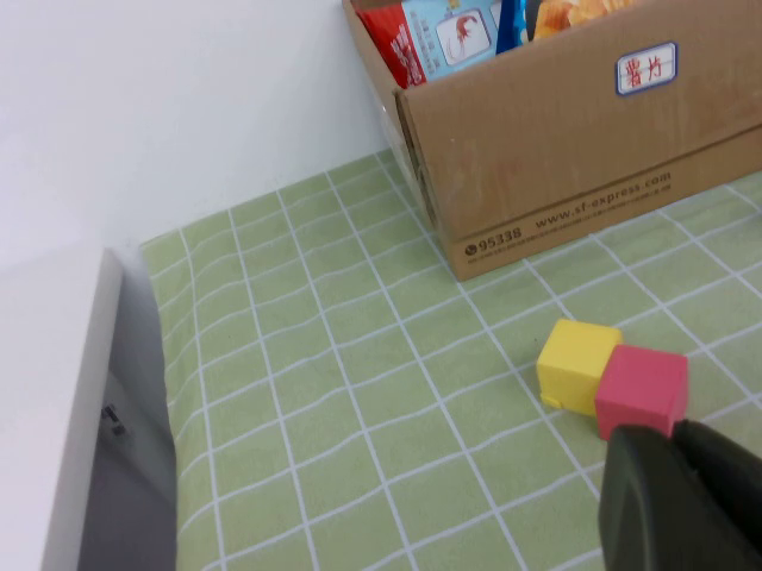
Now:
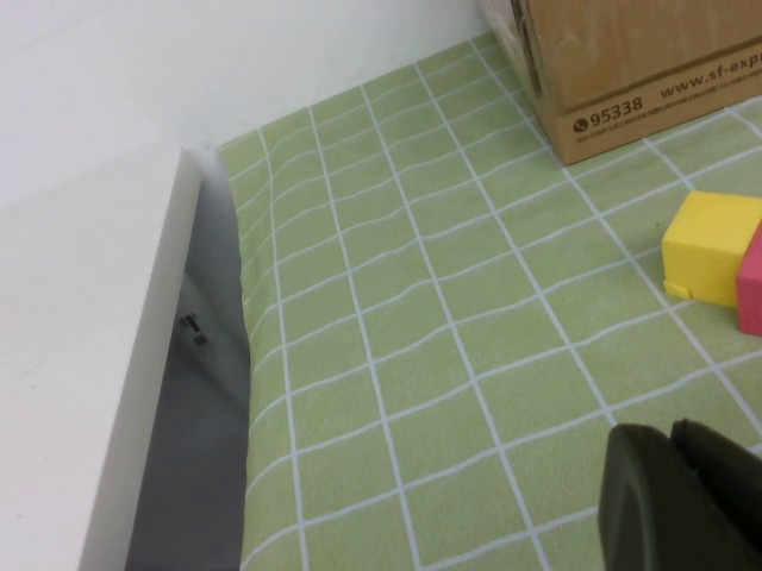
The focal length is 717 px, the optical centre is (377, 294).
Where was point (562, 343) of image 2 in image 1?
[459, 448]
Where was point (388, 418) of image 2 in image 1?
[310, 522]
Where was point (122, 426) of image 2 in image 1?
[53, 535]
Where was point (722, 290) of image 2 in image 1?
[586, 403]
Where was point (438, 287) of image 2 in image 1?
[352, 394]
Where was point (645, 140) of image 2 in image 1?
[525, 261]
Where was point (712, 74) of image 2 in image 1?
[577, 209]
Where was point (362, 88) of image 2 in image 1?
[278, 194]
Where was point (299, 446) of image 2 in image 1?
[227, 552]
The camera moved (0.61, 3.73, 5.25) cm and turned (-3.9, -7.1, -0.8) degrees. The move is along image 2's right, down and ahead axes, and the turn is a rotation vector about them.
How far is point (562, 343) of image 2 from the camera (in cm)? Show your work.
Match in image 1: (459, 448)
Lens distortion: small
Corrected for the turn = (459, 448) rotated by (3.9, 7.1, 0.8) degrees = (547, 402)
Shift in y = 402 - 343 = 59 px
Pixels from centre = 402 - 294 = 108 px
Depth = (focal length * move down - pixels from centre * move ahead) / shift = (717 * 3.73 - 108 * 5.25) / 59 = (2674.41 - 567) / 59 = 2107.41 / 59 = 35.7 cm
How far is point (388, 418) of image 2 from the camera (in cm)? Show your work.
Match in image 1: (310, 522)
Lens distortion: small
Corrected for the turn = (310, 522) rotated by (3.9, 7.1, 0.8) degrees = (397, 468)
Shift in y = 468 - 418 = 50 px
Pixels from centre = 468 - 294 = 174 px
Depth = (focal length * move down - pixels from centre * move ahead) / shift = (717 * 3.73 - 174 * 5.25) / 50 = (2674.41 - 913.5) / 50 = 1760.91 / 50 = 35.2 cm
